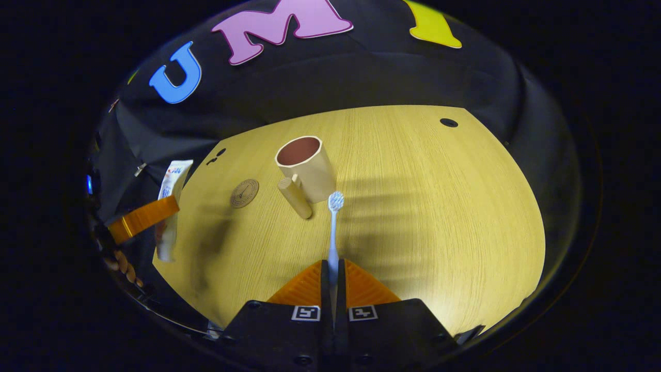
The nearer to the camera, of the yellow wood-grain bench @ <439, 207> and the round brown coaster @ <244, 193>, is the yellow wood-grain bench.
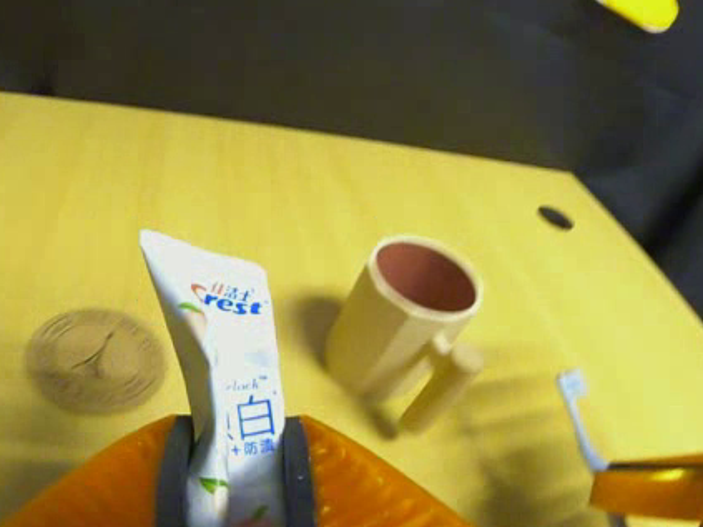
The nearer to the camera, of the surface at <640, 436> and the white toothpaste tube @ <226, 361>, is the white toothpaste tube @ <226, 361>.
